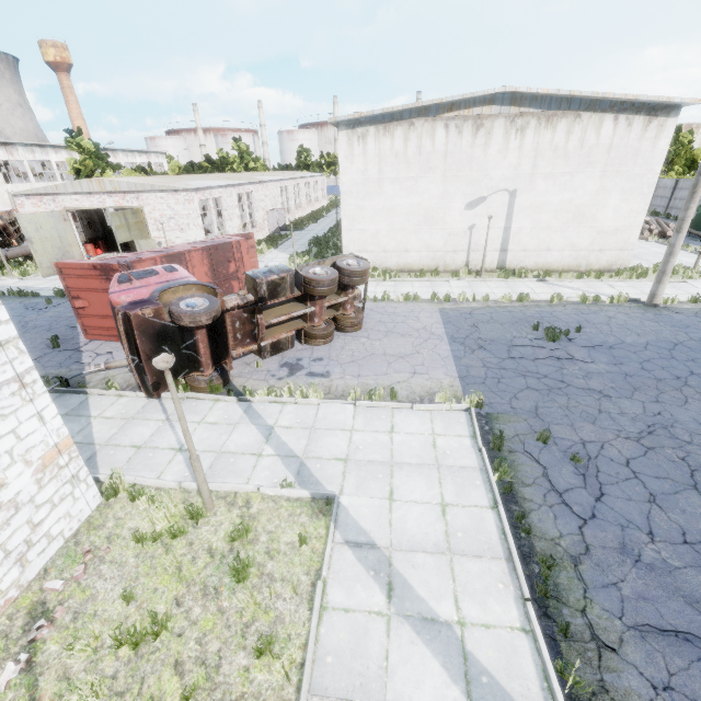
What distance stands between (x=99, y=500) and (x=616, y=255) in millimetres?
25170

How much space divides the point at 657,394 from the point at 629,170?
47.3 ft

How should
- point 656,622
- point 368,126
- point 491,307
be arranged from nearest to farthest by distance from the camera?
1. point 656,622
2. point 491,307
3. point 368,126

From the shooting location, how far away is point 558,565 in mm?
5641

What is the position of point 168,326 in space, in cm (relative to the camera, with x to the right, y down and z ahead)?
(-491, -63, 943)

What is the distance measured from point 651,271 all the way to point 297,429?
22.6 metres

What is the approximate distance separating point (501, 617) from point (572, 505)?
8.80 ft

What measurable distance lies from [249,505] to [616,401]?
381 inches

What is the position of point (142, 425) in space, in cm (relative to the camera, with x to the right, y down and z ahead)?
(-545, 197, 920)

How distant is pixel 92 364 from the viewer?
481 inches

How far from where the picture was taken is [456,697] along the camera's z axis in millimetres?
4301

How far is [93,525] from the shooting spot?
6609 mm

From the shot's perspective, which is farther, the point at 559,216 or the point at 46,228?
the point at 46,228

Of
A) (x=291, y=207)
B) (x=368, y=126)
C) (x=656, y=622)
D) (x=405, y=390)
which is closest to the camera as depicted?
(x=656, y=622)

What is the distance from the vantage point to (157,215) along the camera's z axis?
22938 mm

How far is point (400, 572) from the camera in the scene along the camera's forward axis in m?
5.67

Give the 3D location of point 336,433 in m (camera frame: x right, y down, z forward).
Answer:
(-0.34, 2.05, 8.70)

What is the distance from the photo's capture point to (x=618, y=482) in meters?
7.11

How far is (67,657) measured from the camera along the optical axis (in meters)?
4.79

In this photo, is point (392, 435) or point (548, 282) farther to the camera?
point (548, 282)

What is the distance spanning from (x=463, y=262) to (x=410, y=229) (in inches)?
149

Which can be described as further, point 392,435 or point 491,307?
point 491,307

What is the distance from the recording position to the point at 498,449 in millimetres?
7949
